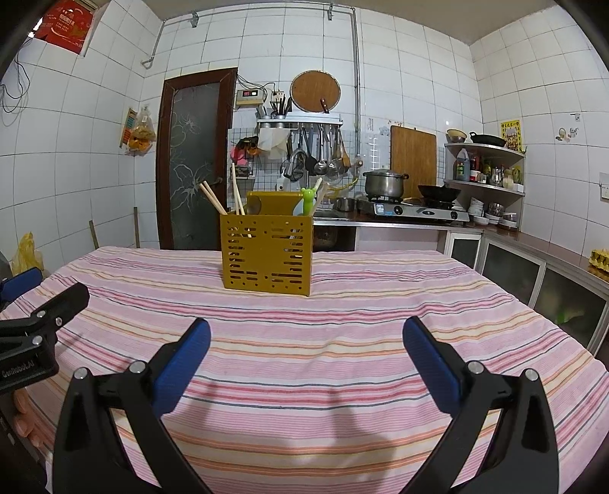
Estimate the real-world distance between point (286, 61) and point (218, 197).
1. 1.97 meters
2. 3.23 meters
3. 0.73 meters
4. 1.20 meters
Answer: 4
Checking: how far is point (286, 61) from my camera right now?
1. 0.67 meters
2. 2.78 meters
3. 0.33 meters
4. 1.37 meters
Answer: 4
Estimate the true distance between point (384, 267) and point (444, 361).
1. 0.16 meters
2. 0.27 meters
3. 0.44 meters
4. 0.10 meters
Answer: 3
